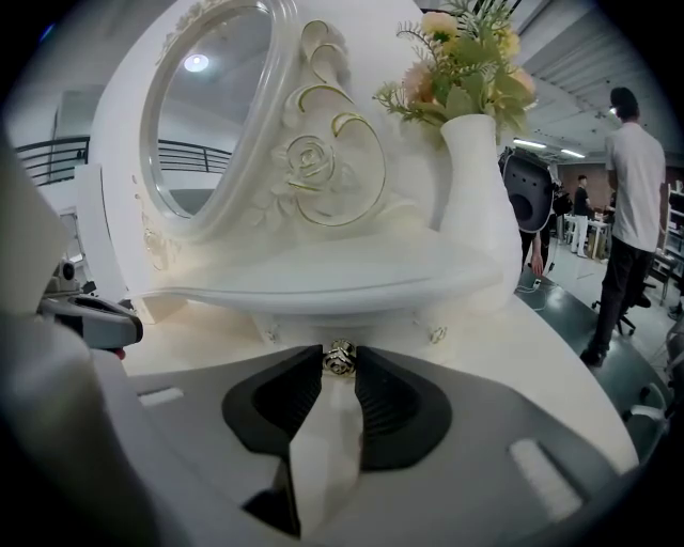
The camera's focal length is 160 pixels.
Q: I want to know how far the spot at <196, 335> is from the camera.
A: around 22.0 centimeters
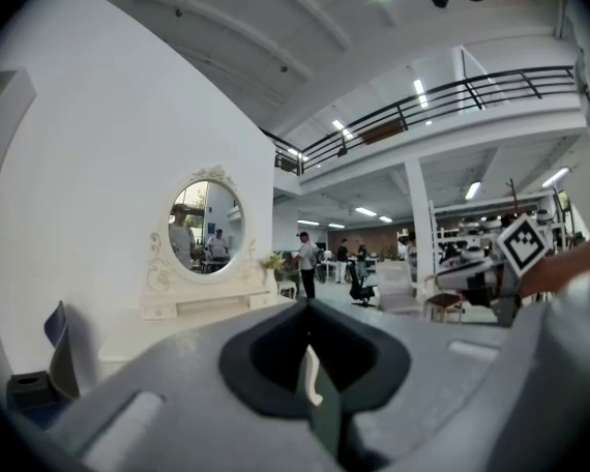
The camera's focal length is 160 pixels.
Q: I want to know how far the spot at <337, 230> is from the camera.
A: around 549.0 centimeters
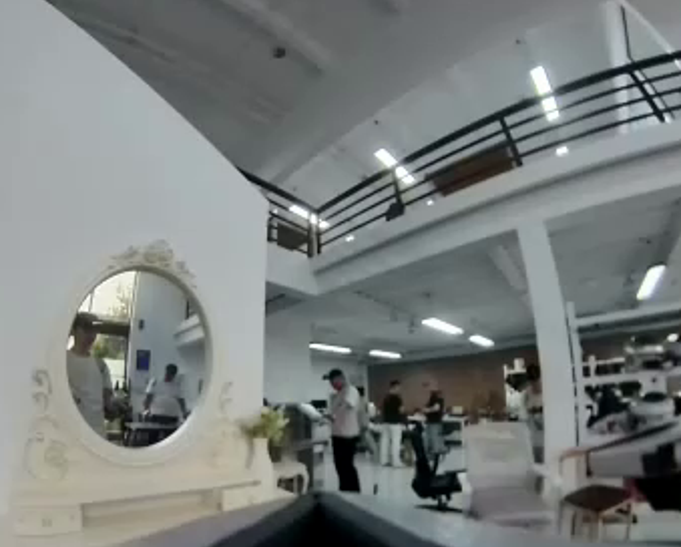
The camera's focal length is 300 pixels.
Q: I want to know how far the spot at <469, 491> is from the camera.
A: around 164.2 centimeters
